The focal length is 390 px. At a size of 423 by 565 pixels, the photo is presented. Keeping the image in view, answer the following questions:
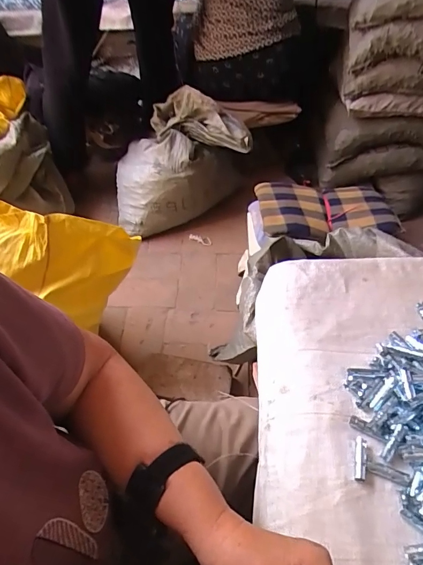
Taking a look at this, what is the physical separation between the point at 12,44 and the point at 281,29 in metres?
0.808

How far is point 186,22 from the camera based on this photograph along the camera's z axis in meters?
1.015

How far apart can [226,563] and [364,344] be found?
0.293 meters

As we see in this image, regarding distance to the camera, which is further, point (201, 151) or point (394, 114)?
point (394, 114)

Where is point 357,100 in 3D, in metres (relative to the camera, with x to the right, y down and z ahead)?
(0.462, -0.573, 1.216)

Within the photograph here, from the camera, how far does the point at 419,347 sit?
46.0 centimetres

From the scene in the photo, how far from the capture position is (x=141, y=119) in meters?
1.219

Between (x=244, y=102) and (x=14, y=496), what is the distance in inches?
45.46

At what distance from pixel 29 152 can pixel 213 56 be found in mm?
564

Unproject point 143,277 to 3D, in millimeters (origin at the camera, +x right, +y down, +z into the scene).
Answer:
(-198, -13, 1127)

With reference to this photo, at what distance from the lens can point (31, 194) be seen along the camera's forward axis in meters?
1.091

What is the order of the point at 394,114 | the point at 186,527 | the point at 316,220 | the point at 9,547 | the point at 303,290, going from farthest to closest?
the point at 394,114 > the point at 316,220 > the point at 303,290 > the point at 186,527 > the point at 9,547

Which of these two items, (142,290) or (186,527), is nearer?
(186,527)

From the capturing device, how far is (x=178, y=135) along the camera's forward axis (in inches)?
41.64

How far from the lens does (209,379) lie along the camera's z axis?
0.897 metres

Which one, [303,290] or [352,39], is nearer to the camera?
[303,290]

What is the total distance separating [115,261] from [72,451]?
44.9cm

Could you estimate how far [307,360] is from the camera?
46.1cm

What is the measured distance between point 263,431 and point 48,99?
1.042 metres

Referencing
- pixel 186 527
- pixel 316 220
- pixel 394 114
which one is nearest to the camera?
pixel 186 527

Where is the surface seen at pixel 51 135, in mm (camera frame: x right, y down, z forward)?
(-468, -430, 1128)

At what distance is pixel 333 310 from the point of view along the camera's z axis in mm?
505

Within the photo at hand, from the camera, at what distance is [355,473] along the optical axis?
384 millimetres
